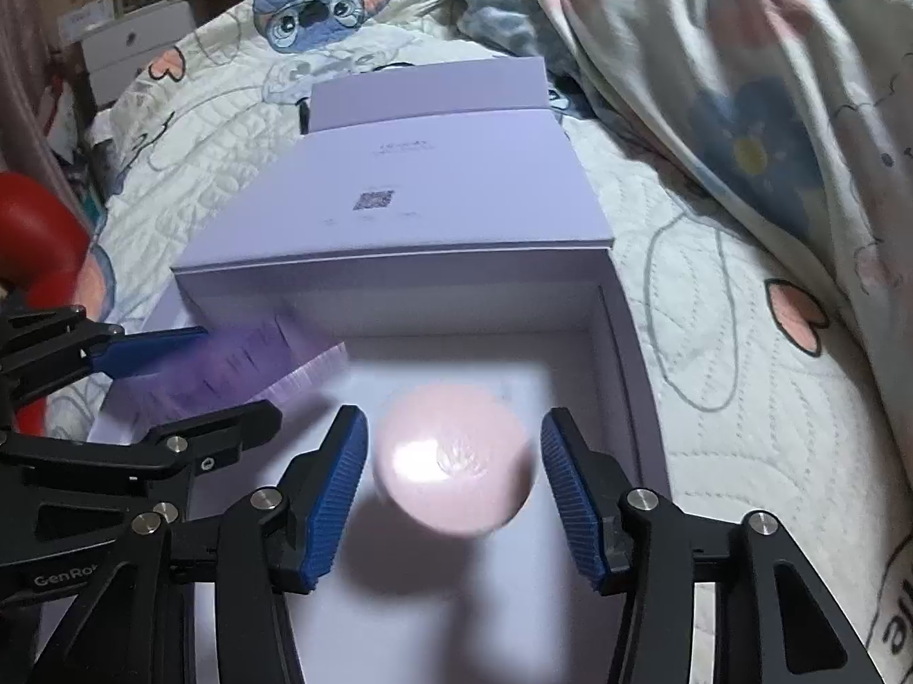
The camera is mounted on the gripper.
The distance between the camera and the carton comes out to 0.217 meters.
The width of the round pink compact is 0.041 meters.
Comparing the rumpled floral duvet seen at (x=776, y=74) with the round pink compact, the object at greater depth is the rumpled floral duvet.
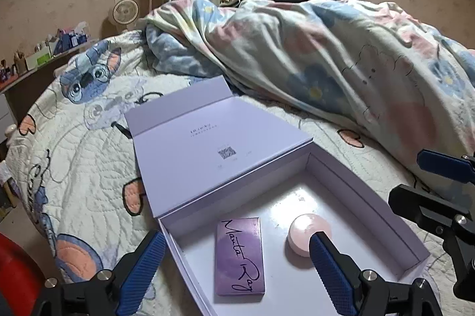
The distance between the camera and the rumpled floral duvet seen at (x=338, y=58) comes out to 0.332 meters.
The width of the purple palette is 0.051 meters.
